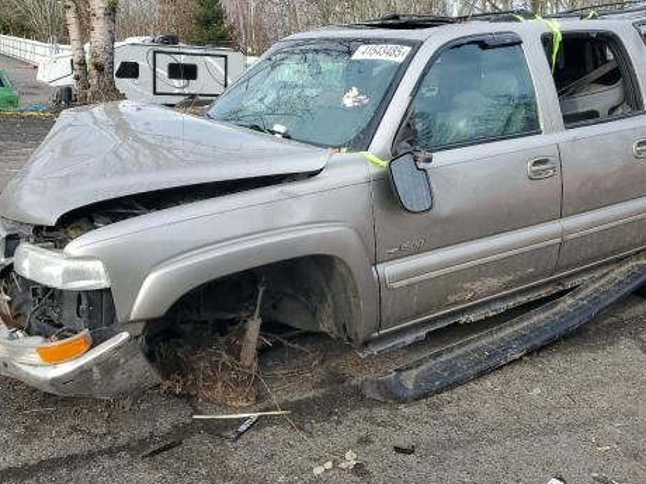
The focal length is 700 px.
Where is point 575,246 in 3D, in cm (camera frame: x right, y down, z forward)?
(144, 3, 394)

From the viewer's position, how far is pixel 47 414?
10.7ft

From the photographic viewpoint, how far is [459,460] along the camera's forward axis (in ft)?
9.73

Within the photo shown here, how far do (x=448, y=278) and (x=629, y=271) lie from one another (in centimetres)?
157

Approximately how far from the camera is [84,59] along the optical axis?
1733 cm

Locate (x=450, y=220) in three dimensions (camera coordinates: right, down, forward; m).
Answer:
(0.61, -0.10, 3.35)

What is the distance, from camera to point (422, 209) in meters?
3.14

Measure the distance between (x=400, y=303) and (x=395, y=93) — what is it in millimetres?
999

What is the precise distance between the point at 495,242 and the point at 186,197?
62.7 inches

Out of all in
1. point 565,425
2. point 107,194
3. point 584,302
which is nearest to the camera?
point 107,194

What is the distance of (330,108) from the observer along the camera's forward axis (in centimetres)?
346

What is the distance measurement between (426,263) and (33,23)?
5766cm

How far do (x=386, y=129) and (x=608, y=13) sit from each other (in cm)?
239

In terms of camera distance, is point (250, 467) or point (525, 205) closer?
point (250, 467)

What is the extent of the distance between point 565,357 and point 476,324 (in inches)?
22.0

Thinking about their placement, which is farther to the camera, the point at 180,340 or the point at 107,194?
the point at 180,340

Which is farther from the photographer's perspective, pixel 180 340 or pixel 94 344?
pixel 180 340

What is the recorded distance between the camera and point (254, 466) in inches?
115

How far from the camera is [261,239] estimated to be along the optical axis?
2877 millimetres

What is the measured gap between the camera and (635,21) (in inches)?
172

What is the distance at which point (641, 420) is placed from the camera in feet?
10.8

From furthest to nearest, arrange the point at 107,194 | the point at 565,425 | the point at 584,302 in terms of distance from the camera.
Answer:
1. the point at 584,302
2. the point at 565,425
3. the point at 107,194

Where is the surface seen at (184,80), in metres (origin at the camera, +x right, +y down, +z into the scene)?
(-4.37, -5.12, 22.26)
